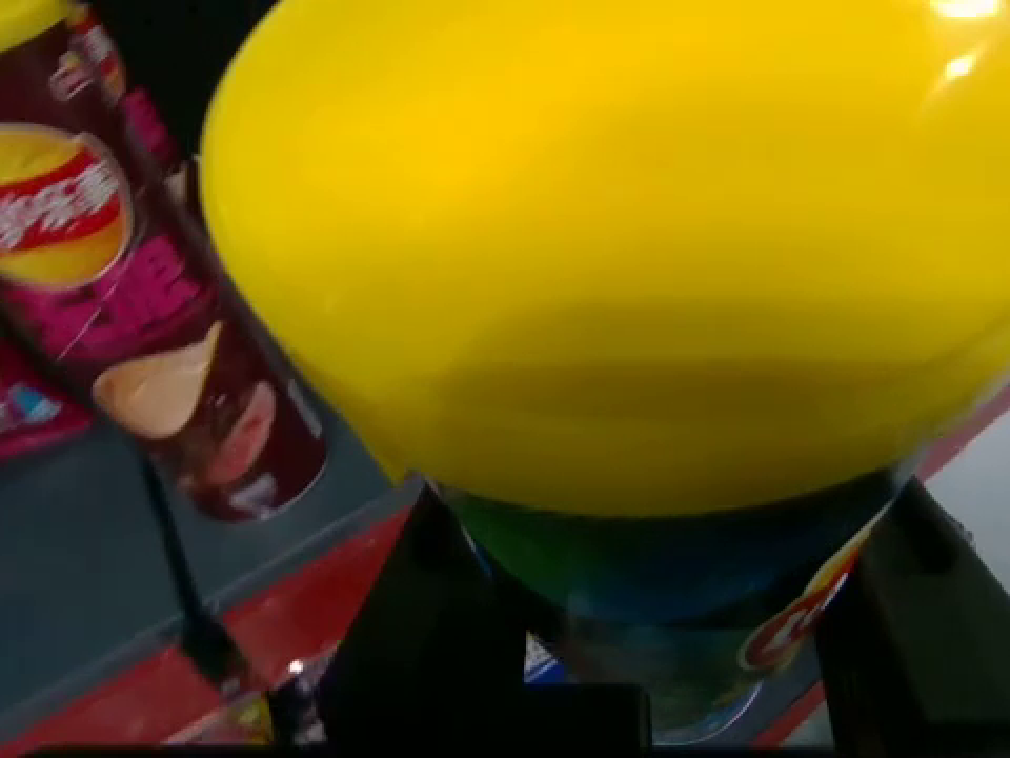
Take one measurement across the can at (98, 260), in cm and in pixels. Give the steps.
Physical span ≈ 6.2 cm
Edge pixels: (10, 315), (182, 210)
Apparent span = √((182 - 10)² + (315 - 210)²) = 202 px
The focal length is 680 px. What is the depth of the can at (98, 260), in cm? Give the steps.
Distance from the camera = focal length × physical span / apparent span = 680 × 6.2 / 202 = 20.9 cm
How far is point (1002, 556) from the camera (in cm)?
119.2
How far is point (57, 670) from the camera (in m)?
0.262
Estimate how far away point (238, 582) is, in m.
0.282
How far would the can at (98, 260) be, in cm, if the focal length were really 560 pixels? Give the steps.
Distance from the camera = focal length × physical span / apparent span = 560 × 6.2 / 202 = 17.2 cm
